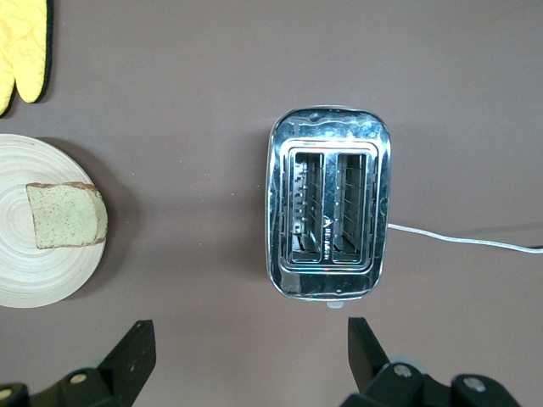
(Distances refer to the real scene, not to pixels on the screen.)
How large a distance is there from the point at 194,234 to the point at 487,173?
536mm

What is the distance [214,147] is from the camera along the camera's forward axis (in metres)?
0.58

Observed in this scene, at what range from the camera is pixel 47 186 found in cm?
55.8

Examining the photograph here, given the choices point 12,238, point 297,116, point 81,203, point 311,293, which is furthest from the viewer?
point 12,238

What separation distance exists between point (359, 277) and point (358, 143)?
0.555 ft

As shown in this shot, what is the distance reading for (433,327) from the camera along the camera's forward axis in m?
0.62

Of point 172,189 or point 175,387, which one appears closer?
point 172,189

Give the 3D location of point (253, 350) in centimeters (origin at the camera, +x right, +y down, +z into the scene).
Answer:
(-3.8, 27.7, 62.2)

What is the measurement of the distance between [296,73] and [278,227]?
11.57 inches

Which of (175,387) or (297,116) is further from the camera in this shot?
(175,387)

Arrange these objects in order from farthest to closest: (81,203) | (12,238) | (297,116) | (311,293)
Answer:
(12,238)
(81,203)
(311,293)
(297,116)

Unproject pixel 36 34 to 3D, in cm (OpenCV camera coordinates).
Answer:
(-39.2, -28.3, 54.0)

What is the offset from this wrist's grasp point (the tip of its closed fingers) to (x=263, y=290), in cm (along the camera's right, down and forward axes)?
(-0.8, 9.9, 44.4)

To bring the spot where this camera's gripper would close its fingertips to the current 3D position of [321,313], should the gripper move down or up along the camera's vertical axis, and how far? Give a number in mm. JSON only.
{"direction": "down", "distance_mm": 143}

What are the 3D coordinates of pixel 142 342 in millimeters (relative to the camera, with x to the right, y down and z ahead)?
(-55, 58, 137)

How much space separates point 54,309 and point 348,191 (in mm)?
584

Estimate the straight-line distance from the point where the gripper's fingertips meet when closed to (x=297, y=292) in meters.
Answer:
0.28

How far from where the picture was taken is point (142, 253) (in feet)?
1.97

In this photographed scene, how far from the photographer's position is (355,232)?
0.45 metres

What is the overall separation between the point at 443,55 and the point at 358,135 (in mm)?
301

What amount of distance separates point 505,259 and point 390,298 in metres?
0.22

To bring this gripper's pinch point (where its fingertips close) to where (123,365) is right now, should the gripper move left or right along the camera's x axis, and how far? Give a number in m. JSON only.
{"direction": "left", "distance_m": 0.044}

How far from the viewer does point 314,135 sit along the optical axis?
15.57 inches

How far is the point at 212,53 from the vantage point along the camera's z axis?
1.825 ft

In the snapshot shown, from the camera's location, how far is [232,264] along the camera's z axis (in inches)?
23.70

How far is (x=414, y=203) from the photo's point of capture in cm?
58.7

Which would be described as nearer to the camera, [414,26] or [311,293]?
[311,293]
